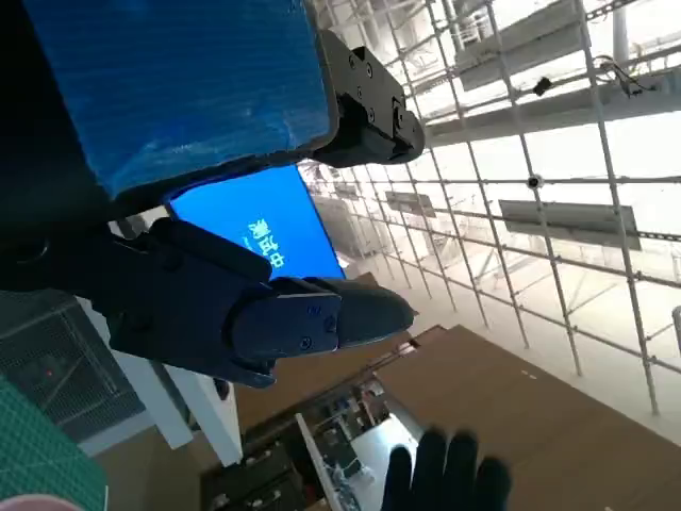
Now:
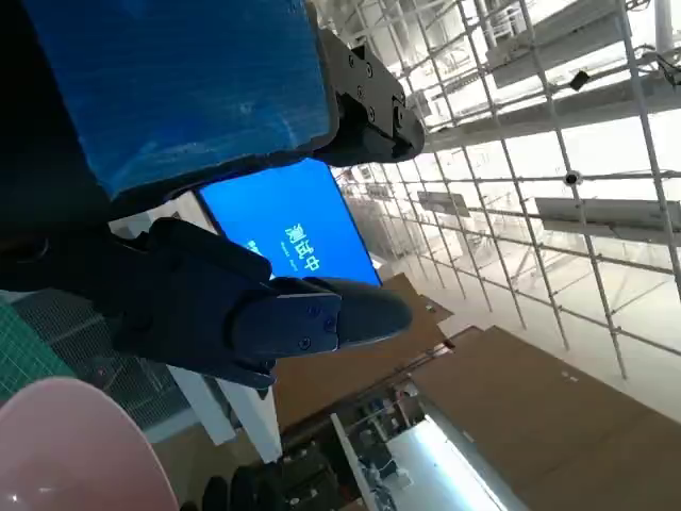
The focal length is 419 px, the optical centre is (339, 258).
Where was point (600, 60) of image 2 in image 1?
[562, 67]
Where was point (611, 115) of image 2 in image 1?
[571, 121]
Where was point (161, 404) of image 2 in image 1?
[115, 406]
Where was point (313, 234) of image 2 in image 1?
[278, 231]
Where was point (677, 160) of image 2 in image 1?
[630, 167]
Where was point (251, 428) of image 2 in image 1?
[208, 429]
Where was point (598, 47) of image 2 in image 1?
[560, 55]
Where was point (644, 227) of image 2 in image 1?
[600, 230]
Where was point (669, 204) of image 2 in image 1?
[623, 209]
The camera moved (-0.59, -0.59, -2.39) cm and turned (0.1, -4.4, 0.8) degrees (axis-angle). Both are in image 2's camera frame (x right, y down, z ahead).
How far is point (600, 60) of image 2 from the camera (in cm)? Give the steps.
Same point in image 1: (562, 67)
Lens distortion: small
With the camera's turn undone = (562, 67) rotated by (-0.1, 4.4, -0.8) degrees = (602, 56)
Parallax in y = 56 - 60 = -4 px, too small to triangulate
Estimated depth ≈ 235.4 cm
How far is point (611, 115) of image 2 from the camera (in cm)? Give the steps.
Same point in image 1: (571, 121)
Lens distortion: small
With the camera's turn undone = (571, 121) rotated by (-0.1, 4.4, -0.8) degrees = (613, 112)
Parallax in y = 112 - 115 = -3 px, too small to triangulate
Estimated depth ≈ 240.7 cm
